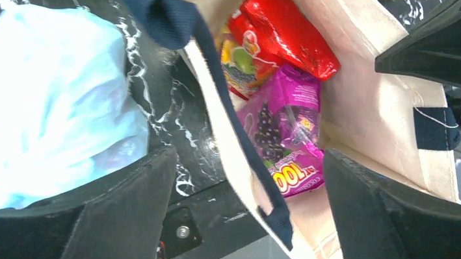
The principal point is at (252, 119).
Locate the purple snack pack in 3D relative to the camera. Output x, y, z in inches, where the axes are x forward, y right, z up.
(13.3, 1.3, 0.3)
